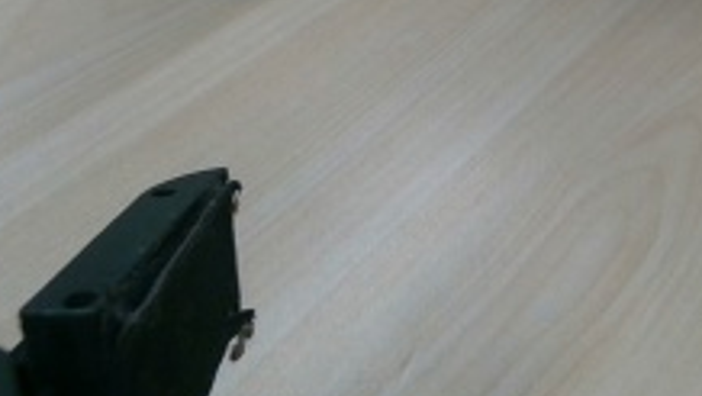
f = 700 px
* **foreground pick, the spot at pixel (152, 255) vs the spot at pixel (491, 323):** the spot at pixel (152, 255)
* **closer: the spot at pixel (172, 40) or the spot at pixel (693, 226):** the spot at pixel (693, 226)
* **the spot at pixel (626, 169) z distance from camera:** 22 cm
* **the spot at pixel (104, 75) depth:** 24 cm
